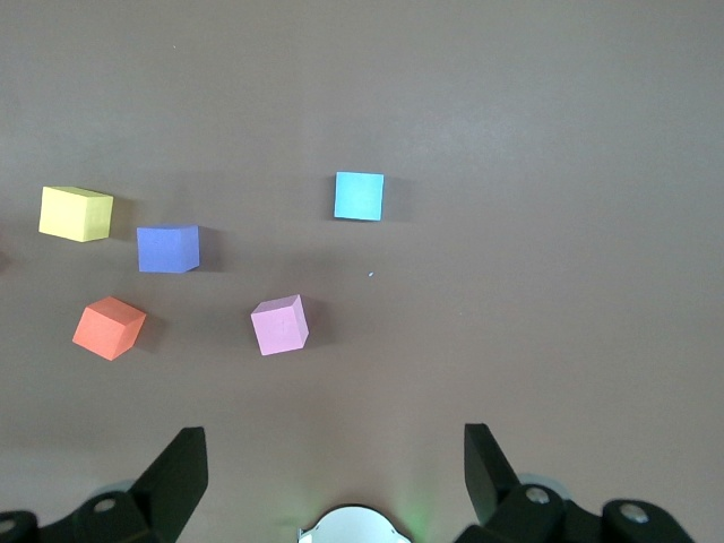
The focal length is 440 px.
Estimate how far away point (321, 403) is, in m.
0.69
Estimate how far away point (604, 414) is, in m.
0.67
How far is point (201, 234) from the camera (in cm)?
64.1
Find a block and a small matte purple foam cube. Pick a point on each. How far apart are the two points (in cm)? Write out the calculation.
Block: pixel (74, 214), depth: about 56.9 cm
Small matte purple foam cube: pixel (279, 322), depth: about 59.1 cm
Gap across the image: about 30.4 cm
Depth gap = 59.1 - 56.9 = 2.2 cm
Total distance = sqrt(gap across the image^2 + depth gap^2) = sqrt(30.4^2 + 2.2^2) = 30.5 cm
